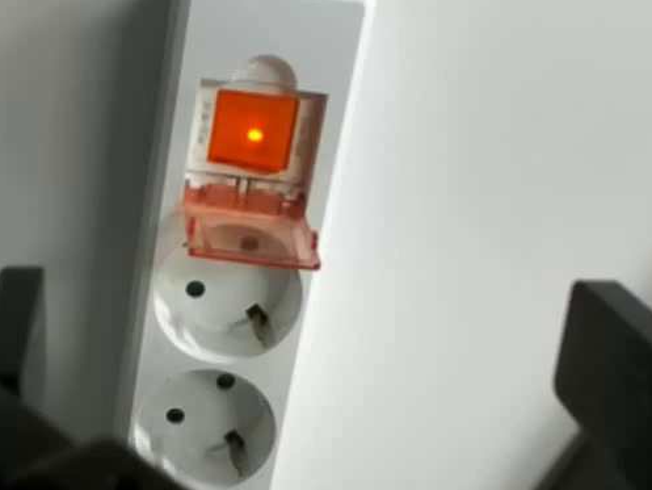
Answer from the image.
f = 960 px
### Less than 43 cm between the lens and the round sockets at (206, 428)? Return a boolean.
true

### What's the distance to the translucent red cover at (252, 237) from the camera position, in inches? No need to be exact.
Relative to the camera, the translucent red cover at (252, 237) sits at a depth of 10 in.

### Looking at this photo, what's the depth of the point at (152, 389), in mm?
Seen from the camera, the point at (152, 389) lies at a depth of 274 mm.

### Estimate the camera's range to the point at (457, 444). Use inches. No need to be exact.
From where the picture was taken, the point at (457, 444) is about 13 in away.

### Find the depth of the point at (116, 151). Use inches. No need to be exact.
The distance between the lens and the point at (116, 151) is 11 in.

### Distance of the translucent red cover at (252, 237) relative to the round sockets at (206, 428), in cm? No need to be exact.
Measured point to point, the round sockets at (206, 428) and the translucent red cover at (252, 237) are 7 cm apart.

